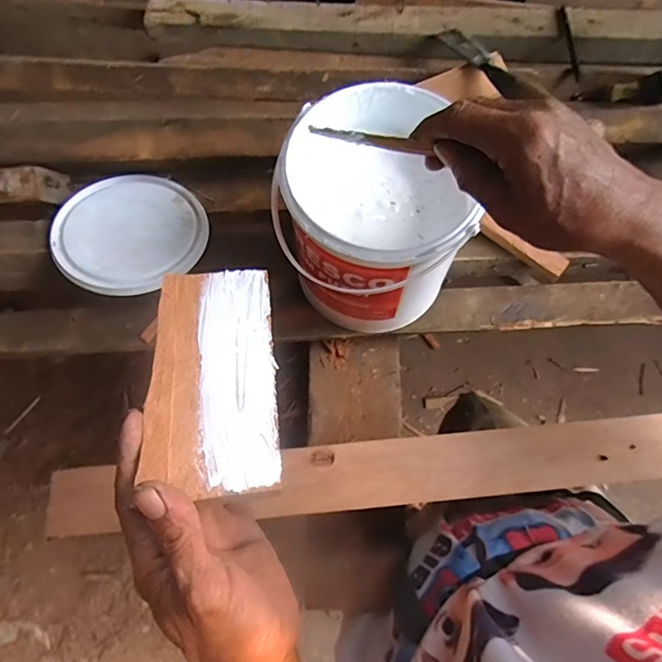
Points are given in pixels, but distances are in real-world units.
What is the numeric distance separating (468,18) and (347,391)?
0.530 m

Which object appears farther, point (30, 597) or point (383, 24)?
point (30, 597)

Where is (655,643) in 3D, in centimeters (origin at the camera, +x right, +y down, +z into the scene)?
(14.4, 13.9, 21.6)

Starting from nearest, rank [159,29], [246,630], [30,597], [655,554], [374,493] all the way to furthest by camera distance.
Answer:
1. [246,630]
2. [655,554]
3. [374,493]
4. [159,29]
5. [30,597]

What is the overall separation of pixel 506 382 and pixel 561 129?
115.4 centimetres

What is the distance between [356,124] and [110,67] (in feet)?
1.217

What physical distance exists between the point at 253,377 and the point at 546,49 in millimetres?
661

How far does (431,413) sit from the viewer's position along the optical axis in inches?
51.67

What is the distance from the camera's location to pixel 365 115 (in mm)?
471

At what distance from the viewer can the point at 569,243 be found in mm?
304

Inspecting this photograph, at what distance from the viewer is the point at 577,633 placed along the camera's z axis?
250mm

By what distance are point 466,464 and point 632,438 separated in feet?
0.491

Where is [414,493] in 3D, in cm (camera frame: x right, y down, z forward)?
(7.3, 14.1, 42.4)

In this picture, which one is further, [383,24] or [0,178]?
[383,24]

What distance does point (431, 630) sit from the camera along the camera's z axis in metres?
0.346

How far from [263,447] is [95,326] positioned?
1.203 ft

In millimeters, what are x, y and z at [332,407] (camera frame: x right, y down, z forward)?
(1, 90, 575)

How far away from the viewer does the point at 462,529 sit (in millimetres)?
445

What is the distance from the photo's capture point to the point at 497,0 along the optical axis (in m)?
0.673

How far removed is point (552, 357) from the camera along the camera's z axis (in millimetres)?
1354

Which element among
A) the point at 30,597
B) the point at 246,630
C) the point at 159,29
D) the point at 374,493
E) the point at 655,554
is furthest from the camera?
the point at 30,597

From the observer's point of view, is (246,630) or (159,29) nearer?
(246,630)

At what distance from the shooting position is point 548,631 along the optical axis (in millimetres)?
270
